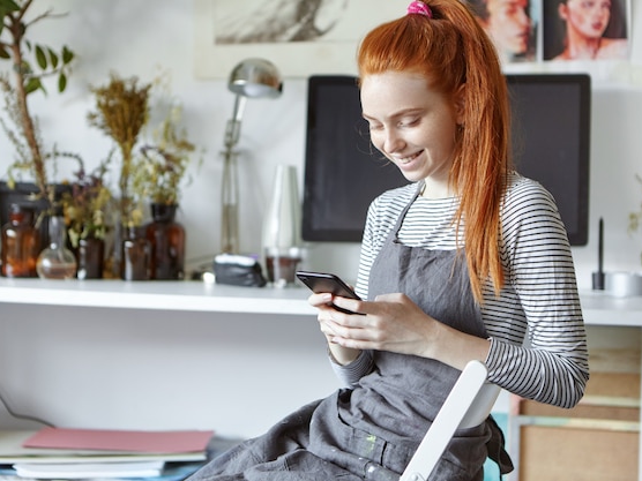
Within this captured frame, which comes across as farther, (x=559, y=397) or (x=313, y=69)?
(x=313, y=69)

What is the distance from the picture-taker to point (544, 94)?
80.7 inches

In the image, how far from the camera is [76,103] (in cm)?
237

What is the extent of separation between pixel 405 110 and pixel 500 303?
0.27 m

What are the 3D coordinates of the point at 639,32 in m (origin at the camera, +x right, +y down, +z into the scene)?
(0.73, -0.48, 2.12)

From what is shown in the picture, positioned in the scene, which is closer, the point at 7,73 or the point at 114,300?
the point at 114,300

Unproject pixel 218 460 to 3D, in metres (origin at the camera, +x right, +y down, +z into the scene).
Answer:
(-0.14, 0.30, 1.27)

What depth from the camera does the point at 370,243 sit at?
1363mm

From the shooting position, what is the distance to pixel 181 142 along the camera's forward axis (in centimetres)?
224

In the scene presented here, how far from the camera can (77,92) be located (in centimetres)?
237

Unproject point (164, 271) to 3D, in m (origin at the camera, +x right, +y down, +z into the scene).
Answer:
(-0.37, 0.07, 2.17)

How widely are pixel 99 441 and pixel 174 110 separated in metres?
0.82

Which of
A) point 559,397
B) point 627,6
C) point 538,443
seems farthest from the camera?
point 627,6

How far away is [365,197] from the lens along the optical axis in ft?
6.93

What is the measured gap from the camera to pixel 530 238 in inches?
43.5

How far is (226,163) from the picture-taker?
2.24 meters

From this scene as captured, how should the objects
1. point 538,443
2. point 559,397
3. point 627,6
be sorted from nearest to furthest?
1. point 559,397
2. point 538,443
3. point 627,6

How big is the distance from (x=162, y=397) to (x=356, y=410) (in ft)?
4.15

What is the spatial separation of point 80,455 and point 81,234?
51 centimetres

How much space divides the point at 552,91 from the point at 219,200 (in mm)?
855

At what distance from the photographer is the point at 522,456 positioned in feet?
5.90

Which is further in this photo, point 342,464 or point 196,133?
point 196,133

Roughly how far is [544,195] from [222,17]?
4.53ft
